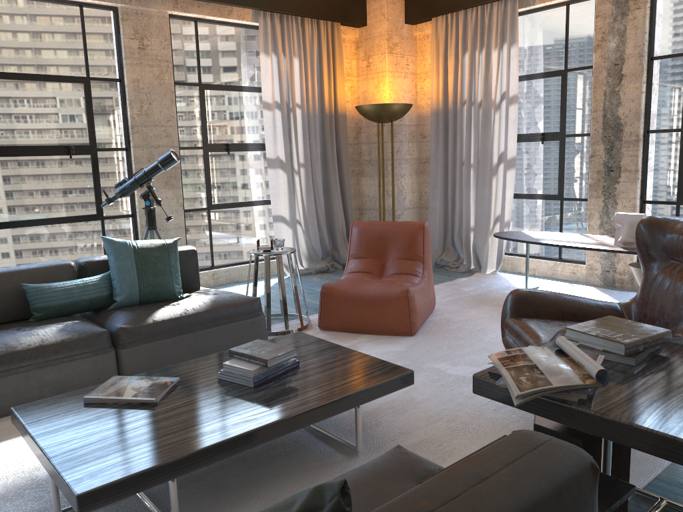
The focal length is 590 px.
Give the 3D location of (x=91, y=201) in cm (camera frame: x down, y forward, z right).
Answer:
(-50, 540, -228)

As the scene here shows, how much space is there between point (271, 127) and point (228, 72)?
2.32 feet

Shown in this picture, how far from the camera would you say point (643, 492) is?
2.22m

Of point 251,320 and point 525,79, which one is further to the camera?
point 525,79

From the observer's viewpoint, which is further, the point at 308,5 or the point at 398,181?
the point at 398,181

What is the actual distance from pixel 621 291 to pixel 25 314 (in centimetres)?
488

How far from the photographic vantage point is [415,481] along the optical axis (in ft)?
5.60

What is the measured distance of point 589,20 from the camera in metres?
5.53

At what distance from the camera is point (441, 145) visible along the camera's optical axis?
263 inches

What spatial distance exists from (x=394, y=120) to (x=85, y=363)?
4.09 metres

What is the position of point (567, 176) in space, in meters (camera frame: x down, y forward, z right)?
(-0.80, 5.90, 2.25)

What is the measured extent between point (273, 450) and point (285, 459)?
0.10m

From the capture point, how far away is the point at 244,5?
231 inches

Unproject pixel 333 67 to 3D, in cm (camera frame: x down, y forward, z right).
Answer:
(-217, 680, -10)

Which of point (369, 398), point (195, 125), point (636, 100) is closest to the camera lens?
point (369, 398)

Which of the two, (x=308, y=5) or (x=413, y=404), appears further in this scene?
(x=308, y=5)

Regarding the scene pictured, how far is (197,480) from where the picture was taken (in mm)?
2429

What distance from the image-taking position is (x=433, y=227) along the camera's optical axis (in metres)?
6.92

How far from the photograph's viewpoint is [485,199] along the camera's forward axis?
6234mm

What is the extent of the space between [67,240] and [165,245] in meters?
1.77

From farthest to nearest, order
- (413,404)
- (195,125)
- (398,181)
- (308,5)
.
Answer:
(398,181) → (308,5) → (195,125) → (413,404)

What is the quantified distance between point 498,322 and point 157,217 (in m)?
3.35

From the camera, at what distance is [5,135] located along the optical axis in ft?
16.1
